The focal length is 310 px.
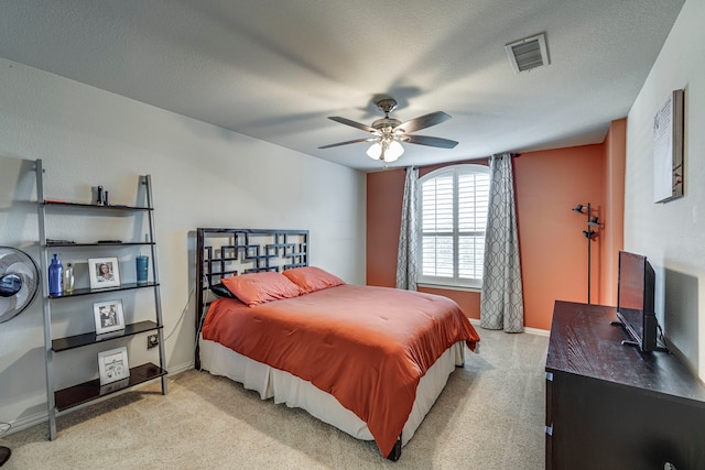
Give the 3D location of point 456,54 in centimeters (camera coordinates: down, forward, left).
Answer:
(-117, 202, -67)

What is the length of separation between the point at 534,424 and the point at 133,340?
11.0 feet

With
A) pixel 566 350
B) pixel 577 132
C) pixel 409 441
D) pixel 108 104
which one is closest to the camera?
pixel 566 350

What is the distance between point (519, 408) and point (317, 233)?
10.9 ft

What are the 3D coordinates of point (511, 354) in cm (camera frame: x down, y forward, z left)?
(138, 359, -183)

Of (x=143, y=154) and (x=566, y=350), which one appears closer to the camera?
(x=566, y=350)

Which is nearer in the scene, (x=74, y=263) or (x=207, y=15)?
(x=207, y=15)

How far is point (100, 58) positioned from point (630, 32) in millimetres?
3339

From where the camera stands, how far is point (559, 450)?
1.44m

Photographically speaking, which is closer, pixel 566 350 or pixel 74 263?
pixel 566 350

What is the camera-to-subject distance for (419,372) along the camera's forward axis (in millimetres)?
1984

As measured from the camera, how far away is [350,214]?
18.3 ft

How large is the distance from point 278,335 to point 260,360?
266 millimetres

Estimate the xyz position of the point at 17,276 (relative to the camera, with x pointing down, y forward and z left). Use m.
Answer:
(0.29, 2.15, 2.31)

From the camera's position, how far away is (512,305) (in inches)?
173

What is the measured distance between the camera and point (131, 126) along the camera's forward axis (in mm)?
2777

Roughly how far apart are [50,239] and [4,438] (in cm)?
136

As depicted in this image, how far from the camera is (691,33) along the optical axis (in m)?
1.50

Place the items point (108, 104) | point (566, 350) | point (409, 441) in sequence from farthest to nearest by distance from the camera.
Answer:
point (108, 104) > point (409, 441) > point (566, 350)

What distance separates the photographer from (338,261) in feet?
17.4

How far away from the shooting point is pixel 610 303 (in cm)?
327

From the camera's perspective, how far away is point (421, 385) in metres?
2.27

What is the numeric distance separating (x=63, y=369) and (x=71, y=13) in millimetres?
2448
